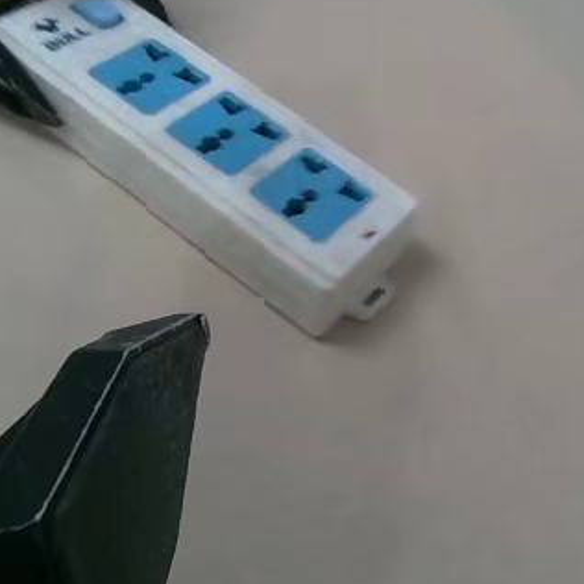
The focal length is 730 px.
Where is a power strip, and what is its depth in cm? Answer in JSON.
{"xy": [281, 207], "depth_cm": 25.8}
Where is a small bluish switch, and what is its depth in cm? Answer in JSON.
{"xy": [97, 8], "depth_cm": 30.0}
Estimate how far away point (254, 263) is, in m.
0.26
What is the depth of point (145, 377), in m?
0.08
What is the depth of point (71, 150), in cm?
29.5
